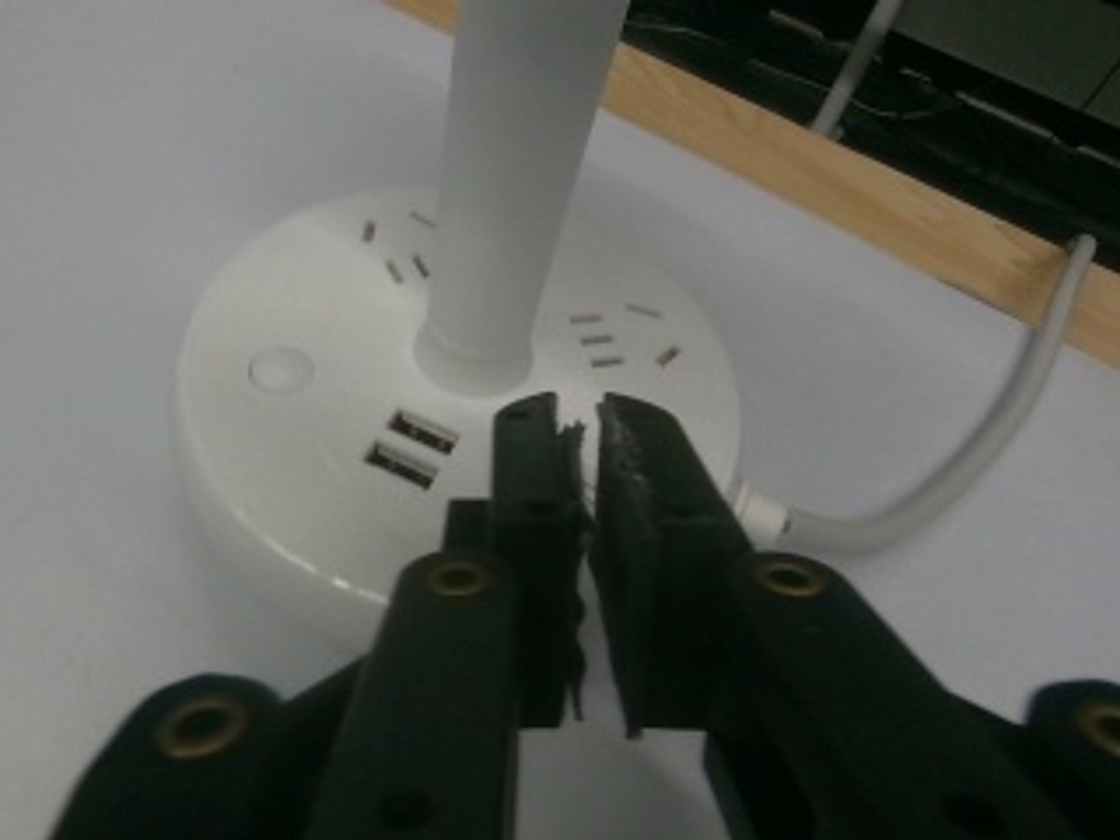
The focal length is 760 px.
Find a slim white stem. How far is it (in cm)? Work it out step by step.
Position in the image: (516, 173)
Edges: (438, 179), (569, 201)
Span in the image = sqrt((569 - 438)^2 + (201 - 179)^2) = 133 px
Real span ≈ 2.1 cm
Depth = focal length * real span / span in the image = 760 * 2.1 / 133 = 12.0 cm
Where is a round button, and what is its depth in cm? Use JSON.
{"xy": [278, 369], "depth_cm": 14.6}
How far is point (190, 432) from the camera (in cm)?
13.5
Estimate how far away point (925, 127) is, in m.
1.618
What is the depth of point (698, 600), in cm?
7.6
